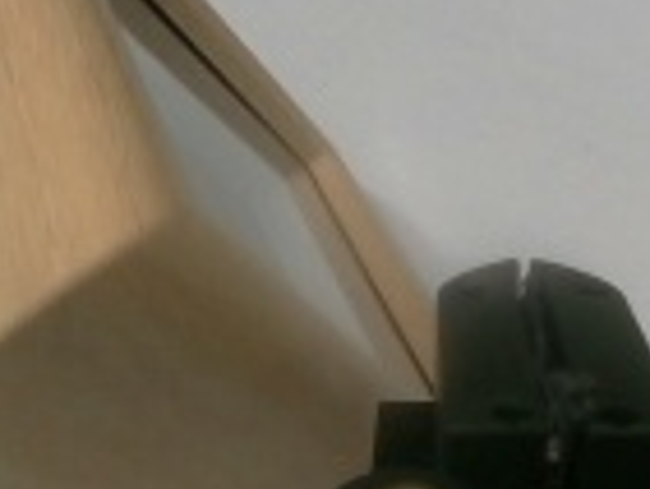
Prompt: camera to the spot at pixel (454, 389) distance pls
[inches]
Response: Approximately 3.2 inches.

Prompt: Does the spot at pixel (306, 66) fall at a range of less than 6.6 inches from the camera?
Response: No

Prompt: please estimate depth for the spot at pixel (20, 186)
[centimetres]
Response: It's 8.5 centimetres away.

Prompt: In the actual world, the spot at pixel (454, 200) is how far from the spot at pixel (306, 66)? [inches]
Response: The distance is about 2.7 inches.

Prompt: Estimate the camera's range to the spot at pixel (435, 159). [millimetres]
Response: Maybe 252 millimetres.

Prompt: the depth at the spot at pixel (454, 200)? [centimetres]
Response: Estimated at 24.2 centimetres.

